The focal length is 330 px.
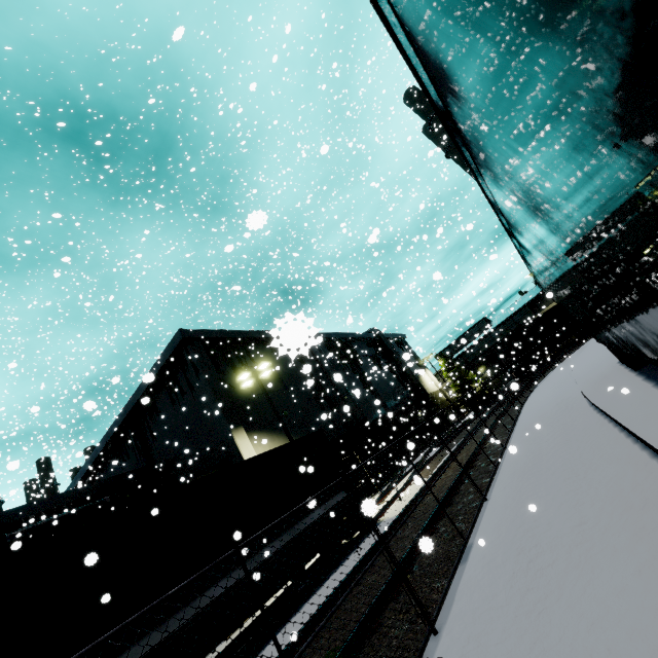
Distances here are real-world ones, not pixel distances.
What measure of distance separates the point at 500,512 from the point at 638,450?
269 centimetres

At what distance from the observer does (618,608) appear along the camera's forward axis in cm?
328

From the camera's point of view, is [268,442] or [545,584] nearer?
[545,584]

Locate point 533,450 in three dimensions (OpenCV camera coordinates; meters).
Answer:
(5.53, 3.30, 8.91)

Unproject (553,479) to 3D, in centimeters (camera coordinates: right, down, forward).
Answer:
(456, 306, 668)

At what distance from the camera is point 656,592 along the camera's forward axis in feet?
10.4

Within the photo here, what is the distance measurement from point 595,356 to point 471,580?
16165 millimetres

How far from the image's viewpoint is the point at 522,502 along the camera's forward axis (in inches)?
243

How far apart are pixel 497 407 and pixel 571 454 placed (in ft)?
57.1

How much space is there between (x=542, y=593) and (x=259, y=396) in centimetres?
2184

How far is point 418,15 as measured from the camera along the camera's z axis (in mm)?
1386

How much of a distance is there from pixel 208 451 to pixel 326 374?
12.1 metres

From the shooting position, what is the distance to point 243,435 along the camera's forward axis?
67.1 ft

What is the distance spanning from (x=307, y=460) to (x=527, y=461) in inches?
282

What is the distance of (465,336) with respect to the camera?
56.6 meters

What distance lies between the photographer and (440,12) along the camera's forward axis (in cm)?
122

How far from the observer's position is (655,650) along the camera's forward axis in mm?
2703

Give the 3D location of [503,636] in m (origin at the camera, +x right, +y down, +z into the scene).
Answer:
(2.00, 3.53, 3.77)

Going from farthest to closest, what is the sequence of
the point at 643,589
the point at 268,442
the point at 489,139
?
the point at 268,442, the point at 643,589, the point at 489,139

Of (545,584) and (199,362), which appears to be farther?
(199,362)

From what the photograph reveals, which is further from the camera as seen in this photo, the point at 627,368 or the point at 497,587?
the point at 627,368

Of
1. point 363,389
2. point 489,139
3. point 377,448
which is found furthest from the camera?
point 363,389

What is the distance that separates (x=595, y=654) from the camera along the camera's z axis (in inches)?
118
